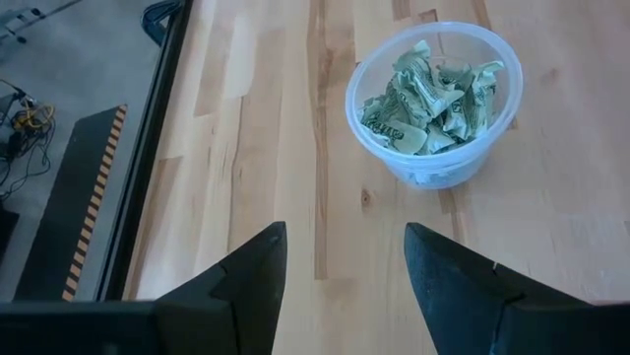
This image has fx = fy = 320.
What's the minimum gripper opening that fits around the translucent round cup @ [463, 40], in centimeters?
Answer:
Roughly 10.5 cm
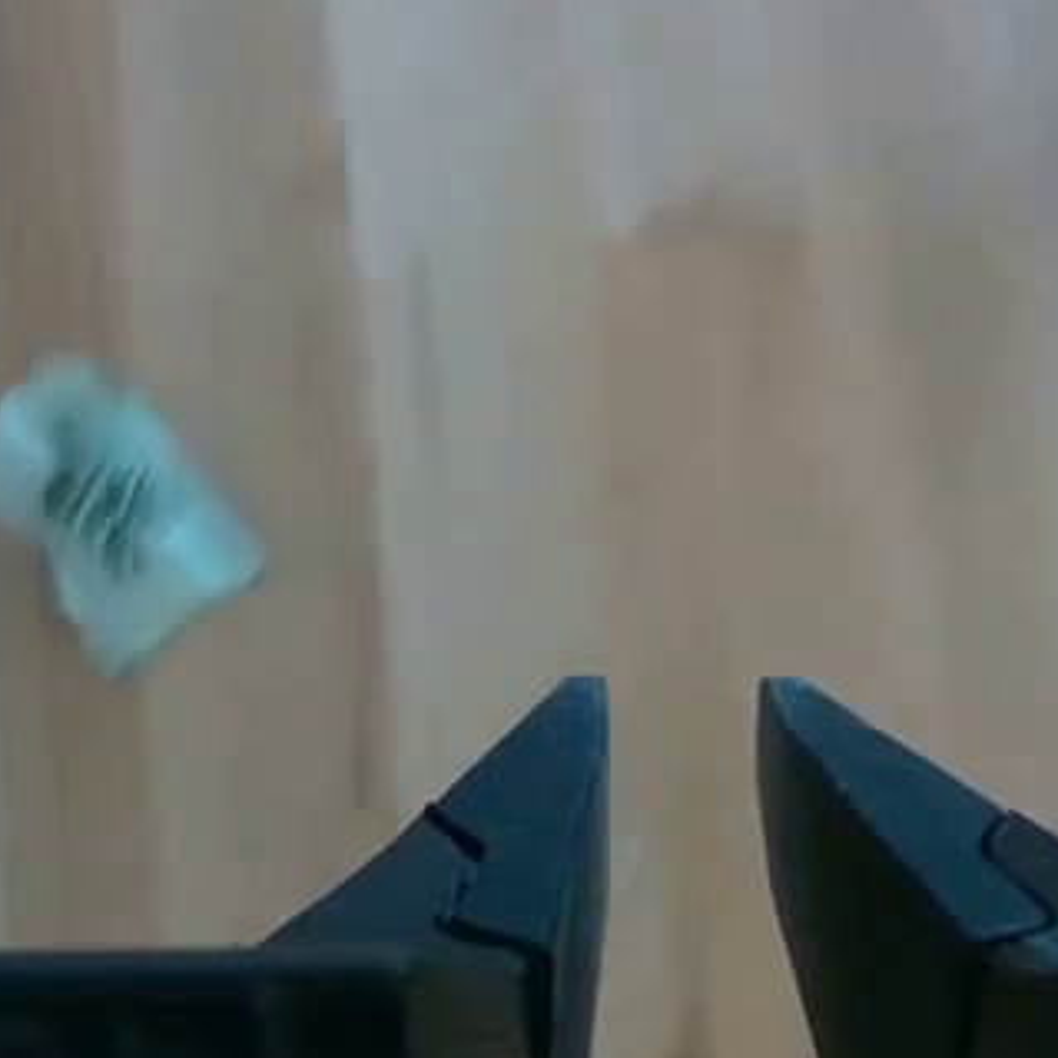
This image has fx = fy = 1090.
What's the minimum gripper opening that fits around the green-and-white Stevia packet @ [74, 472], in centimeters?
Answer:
Roughly 3.0 cm
